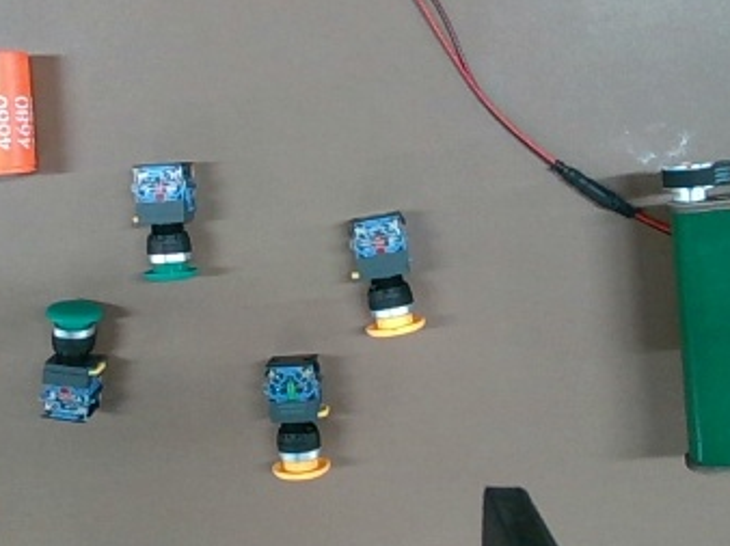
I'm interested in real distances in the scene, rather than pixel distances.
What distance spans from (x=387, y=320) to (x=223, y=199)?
13.7cm

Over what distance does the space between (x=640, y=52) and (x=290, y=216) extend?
248 millimetres

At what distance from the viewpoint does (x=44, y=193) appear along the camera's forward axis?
566 mm

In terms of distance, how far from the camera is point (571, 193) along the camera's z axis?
21.74 inches

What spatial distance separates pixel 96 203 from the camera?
56.6 centimetres

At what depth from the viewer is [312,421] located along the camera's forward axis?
22.49 inches

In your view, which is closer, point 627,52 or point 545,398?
point 627,52

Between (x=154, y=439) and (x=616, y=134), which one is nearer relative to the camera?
(x=616, y=134)

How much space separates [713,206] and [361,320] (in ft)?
0.750

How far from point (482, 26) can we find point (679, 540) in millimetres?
366

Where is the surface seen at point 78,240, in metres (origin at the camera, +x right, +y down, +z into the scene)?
(-0.201, -0.023, 0.572)

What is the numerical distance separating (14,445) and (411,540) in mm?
293

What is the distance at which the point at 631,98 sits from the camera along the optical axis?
0.539 metres

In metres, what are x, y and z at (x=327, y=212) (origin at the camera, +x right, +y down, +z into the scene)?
(-0.026, -0.041, 0.561)

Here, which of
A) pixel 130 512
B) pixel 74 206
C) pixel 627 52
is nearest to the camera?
pixel 627 52

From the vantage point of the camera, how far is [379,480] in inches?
23.47

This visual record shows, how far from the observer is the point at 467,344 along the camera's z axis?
57.5cm

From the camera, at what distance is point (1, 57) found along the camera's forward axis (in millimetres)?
515

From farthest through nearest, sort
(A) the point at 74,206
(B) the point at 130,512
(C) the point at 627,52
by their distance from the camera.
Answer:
(B) the point at 130,512 > (A) the point at 74,206 > (C) the point at 627,52

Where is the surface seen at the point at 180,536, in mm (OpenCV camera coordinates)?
(-134, 188, 610)

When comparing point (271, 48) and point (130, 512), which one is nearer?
point (271, 48)

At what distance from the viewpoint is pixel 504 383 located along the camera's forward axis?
57.9 centimetres

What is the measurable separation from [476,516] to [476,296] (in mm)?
154
